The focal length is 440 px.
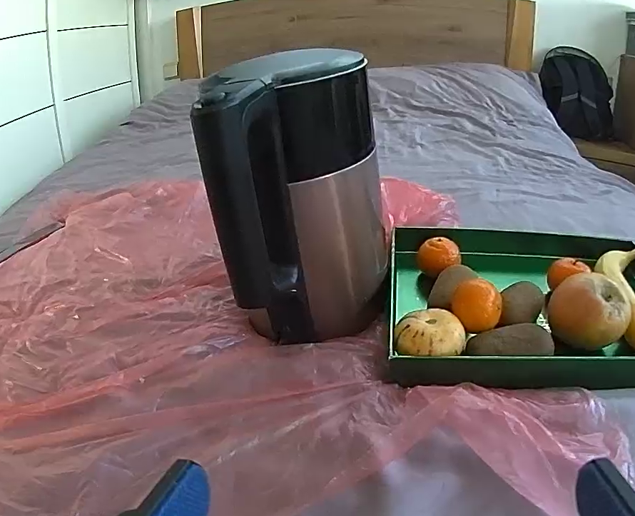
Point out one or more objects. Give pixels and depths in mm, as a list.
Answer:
- kettle (299, 198): 314 mm
- green tray (549, 371): 281 mm
- pink plastic sheet (85, 369): 354 mm

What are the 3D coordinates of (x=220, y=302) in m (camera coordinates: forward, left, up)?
(0.445, 0.100, -0.044)

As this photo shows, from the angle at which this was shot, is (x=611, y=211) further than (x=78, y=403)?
Yes

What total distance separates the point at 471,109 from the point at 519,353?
1176 millimetres

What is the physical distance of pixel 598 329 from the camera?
291mm

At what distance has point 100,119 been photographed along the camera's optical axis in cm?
169.5

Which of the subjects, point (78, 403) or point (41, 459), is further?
point (78, 403)

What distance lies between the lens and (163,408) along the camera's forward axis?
30.2cm

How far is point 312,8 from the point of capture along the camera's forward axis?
168.0cm

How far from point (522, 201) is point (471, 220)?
0.13 m

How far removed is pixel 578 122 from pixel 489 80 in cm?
43.9

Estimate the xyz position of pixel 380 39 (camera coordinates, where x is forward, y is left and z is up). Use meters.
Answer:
(1.689, -0.226, 0.935)

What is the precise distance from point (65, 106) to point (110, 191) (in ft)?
3.29

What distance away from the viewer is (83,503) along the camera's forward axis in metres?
0.23

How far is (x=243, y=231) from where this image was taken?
0.27 m

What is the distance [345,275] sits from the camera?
35.9 cm

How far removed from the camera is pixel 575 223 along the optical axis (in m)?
0.53

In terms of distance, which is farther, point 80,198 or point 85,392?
point 80,198
